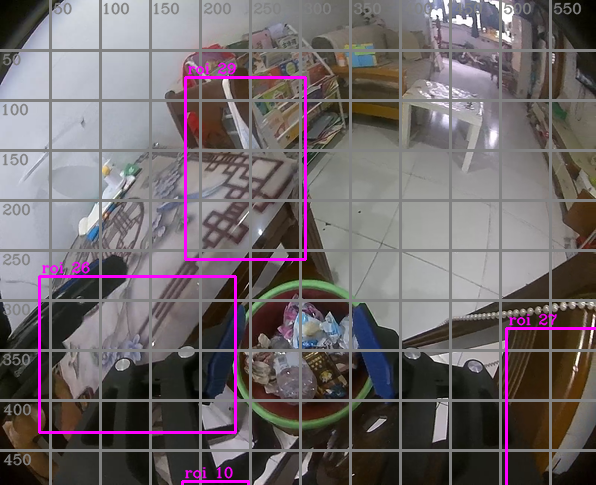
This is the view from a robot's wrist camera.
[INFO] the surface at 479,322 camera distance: 0.163 meters
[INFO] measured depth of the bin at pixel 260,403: 0.305 meters
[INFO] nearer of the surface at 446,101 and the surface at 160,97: the surface at 160,97
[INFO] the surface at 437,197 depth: 1.189 meters
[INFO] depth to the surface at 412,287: 0.981 meters
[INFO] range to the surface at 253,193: 0.429 meters
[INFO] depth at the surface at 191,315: 0.350 meters
